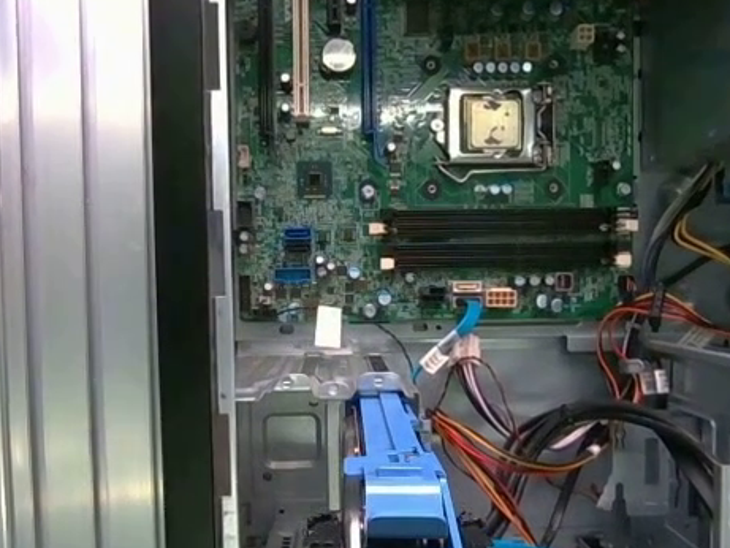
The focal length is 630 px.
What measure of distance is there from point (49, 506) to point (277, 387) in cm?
24.7

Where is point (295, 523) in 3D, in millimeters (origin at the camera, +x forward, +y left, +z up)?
(390, 44, -159)

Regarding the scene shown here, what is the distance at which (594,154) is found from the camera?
390 millimetres

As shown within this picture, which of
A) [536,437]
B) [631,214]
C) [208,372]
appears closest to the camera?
[208,372]

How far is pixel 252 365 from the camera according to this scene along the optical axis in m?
0.330

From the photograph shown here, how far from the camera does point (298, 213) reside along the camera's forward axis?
380mm

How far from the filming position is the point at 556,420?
34.7cm

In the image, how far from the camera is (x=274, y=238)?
37.9 cm

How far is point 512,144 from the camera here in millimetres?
383

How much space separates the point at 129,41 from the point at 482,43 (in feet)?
0.717

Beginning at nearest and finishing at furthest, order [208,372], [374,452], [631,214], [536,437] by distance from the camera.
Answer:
[374,452]
[208,372]
[536,437]
[631,214]

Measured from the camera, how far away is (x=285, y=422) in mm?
395

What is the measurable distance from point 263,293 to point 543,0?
0.244 meters

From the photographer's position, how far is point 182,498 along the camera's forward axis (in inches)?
8.80

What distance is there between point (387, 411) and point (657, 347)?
207mm

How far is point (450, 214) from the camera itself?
38.1cm

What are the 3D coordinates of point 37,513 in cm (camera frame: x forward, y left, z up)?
(39.1, 21.4, -15.6)

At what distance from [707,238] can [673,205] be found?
0.134 feet

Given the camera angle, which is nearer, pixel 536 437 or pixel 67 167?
pixel 536 437

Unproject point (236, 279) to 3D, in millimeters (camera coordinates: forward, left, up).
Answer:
(377, 77, -4)

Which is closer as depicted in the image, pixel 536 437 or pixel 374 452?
pixel 374 452

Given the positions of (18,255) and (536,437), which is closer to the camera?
(536,437)

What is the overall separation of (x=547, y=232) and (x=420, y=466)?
0.854 ft
